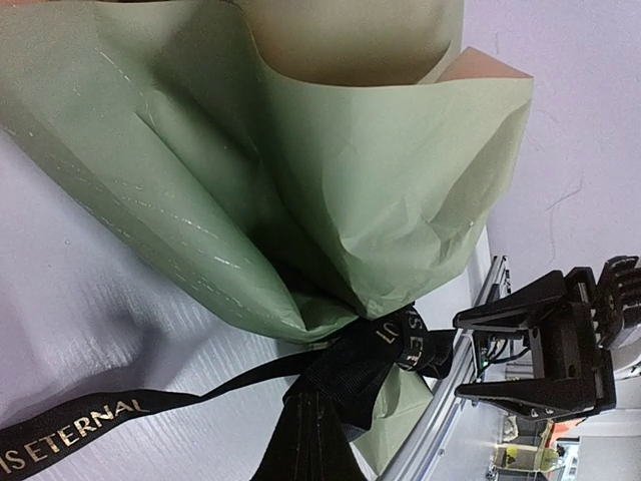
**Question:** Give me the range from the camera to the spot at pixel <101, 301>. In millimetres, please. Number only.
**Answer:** 127

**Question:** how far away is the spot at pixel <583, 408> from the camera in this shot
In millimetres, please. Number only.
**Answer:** 139

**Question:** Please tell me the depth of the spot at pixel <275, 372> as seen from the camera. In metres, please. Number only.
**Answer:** 0.143

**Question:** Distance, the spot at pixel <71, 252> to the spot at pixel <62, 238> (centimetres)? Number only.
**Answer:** 0.7

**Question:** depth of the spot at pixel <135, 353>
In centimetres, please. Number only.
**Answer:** 13.5

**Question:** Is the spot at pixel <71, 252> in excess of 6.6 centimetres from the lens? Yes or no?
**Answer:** yes

